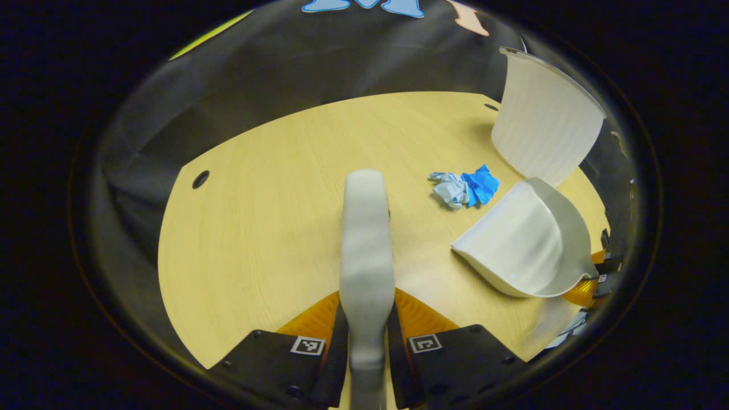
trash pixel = (464, 189)
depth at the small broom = 0.120 metres
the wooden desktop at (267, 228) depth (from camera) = 0.207 metres
